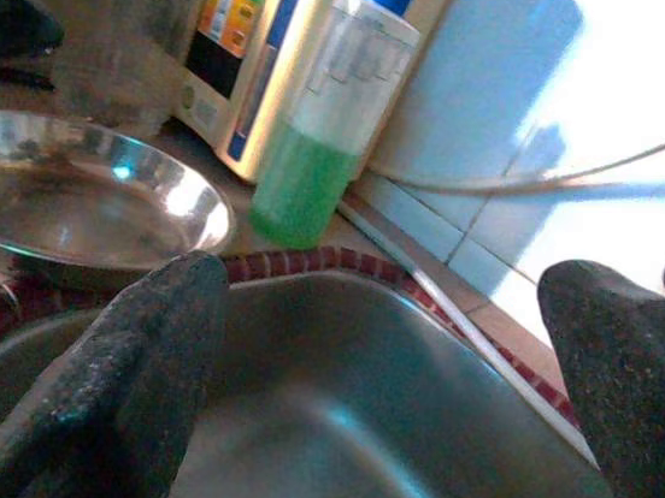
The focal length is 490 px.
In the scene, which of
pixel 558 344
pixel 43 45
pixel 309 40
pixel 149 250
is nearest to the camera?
pixel 558 344

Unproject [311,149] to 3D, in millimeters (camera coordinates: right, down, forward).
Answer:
(-14, -68, 334)

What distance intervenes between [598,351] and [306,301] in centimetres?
31.3

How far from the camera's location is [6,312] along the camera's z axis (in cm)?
21.3

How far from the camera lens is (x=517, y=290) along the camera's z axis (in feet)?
1.430

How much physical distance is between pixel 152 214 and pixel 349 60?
0.516 feet

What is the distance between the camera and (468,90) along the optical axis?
1.482 feet

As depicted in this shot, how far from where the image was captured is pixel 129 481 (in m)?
0.064

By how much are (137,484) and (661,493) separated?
70 millimetres

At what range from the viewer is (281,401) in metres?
0.411

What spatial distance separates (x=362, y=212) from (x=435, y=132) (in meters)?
0.107

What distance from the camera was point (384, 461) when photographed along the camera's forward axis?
40.3 centimetres

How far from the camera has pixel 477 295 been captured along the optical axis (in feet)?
1.465

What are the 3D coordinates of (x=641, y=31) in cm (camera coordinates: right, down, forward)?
(23.7, -16.7, 36.5)

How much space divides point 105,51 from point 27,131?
0.148m

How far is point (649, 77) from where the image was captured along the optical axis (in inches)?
14.29

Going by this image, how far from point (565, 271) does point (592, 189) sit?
348mm

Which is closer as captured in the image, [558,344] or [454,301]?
[558,344]

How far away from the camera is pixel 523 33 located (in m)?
0.418

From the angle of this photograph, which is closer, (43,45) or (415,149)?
(43,45)

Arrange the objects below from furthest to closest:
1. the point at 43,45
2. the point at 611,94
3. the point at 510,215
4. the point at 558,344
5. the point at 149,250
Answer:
the point at 510,215 → the point at 611,94 → the point at 149,250 → the point at 43,45 → the point at 558,344

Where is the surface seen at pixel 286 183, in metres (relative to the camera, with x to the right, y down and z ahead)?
(-0.033, -0.047, 0.348)

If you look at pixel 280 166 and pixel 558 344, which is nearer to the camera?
pixel 558 344
